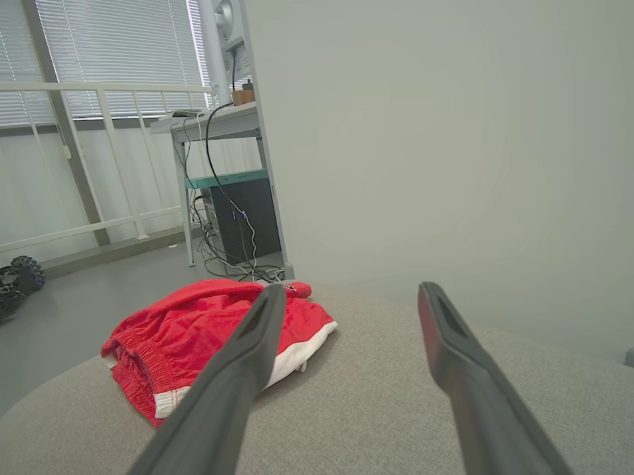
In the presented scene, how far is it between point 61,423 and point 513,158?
73.9 cm

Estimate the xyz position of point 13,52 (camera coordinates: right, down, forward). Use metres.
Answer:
(-1.839, -1.126, 2.033)

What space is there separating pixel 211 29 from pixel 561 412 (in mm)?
1578

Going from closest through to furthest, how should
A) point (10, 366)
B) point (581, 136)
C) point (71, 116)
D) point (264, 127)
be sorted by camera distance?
1. point (581, 136)
2. point (264, 127)
3. point (10, 366)
4. point (71, 116)

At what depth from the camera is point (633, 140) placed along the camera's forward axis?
0.441 meters

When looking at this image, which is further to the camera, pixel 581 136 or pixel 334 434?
pixel 581 136

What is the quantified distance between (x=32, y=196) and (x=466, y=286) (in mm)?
2766

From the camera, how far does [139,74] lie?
2.421 metres

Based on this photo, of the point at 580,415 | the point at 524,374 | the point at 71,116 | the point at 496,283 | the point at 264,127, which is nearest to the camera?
the point at 580,415

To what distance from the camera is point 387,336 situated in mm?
412

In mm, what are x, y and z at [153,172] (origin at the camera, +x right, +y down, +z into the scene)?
(-1293, -514, 2703)

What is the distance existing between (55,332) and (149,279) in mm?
540

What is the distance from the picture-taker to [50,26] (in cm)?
209.0

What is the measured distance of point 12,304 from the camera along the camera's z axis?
207.0 cm

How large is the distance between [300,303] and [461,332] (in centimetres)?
37.6

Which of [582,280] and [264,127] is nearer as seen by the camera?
[582,280]

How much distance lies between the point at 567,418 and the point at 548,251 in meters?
0.398

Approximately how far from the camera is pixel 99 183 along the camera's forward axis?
2515 millimetres

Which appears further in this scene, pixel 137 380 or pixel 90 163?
pixel 90 163

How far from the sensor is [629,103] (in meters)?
0.433

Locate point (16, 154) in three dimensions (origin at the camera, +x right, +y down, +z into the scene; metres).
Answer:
(-1.926, -0.534, 2.194)

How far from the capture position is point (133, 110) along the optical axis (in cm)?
249.9

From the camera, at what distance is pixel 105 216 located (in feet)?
8.485
